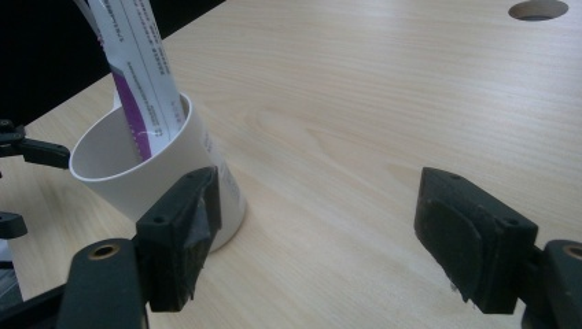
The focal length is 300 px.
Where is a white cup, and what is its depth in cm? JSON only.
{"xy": [129, 181], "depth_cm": 14.8}
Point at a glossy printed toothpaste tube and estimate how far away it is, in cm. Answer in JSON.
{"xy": [124, 17], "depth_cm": 16.0}
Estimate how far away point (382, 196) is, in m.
0.21
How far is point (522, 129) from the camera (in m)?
0.21
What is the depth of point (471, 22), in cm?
31.9
